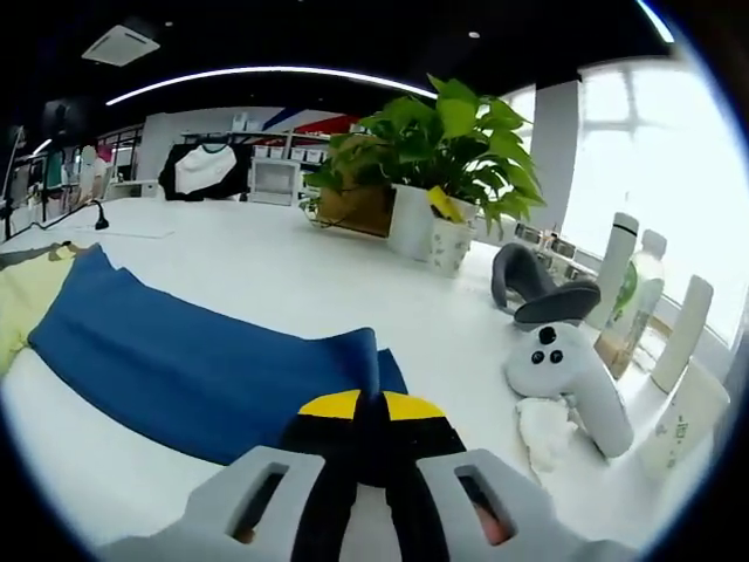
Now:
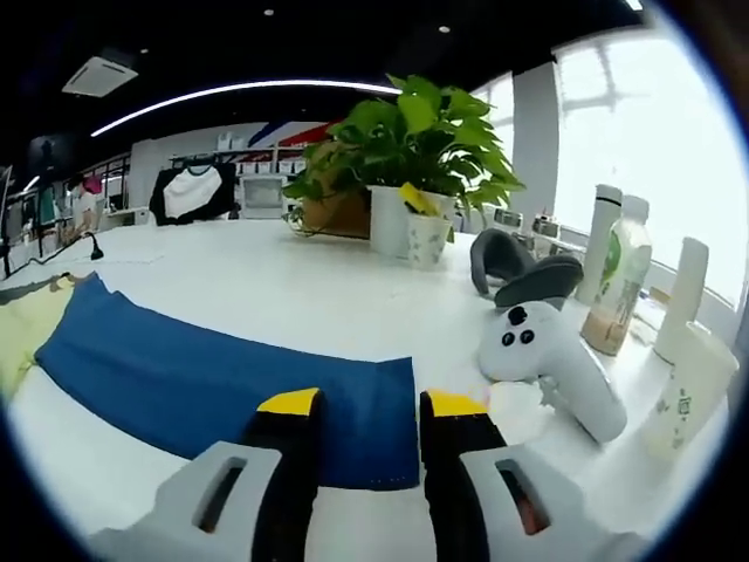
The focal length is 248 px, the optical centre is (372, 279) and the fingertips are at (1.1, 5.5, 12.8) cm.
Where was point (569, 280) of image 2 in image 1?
[589, 304]
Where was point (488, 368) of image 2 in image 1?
[517, 383]
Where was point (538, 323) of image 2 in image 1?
[567, 345]
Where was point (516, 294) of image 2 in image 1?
[539, 312]
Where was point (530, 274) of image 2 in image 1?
[555, 295]
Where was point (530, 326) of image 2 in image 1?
[559, 346]
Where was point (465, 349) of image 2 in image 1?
[492, 362]
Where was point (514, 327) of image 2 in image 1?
[544, 346]
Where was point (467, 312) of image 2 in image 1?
[487, 323]
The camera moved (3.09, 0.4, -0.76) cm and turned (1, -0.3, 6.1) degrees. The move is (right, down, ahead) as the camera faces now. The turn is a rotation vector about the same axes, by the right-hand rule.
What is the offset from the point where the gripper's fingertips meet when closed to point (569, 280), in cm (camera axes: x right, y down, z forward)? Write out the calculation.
Same point in image 1: (589, 304)
Lens distortion: too large to triangulate
Estimated depth ≈ 18.8 cm
Right of the camera ≈ 19.6 cm
Down from the camera ≈ 0.1 cm
From the fingertips = (right, down, depth) - fingertips = (19.6, 0.1, 18.8) - (1.1, 5.5, 12.8) = (18.5, -5.4, 6.0) cm
Between the fingers? no
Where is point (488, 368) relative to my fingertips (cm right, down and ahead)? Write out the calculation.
Same point in image 1: (517, 383)
Lens distortion: too large to triangulate
Estimated depth ≈ 14.7 cm
Right of the camera ≈ 7.9 cm
Down from the camera ≈ 6.0 cm
From the fingertips = (right, down, depth) - fingertips = (7.9, 6.0, 14.7) - (1.1, 5.5, 12.8) = (6.8, 0.5, 1.9) cm
Between the fingers? no
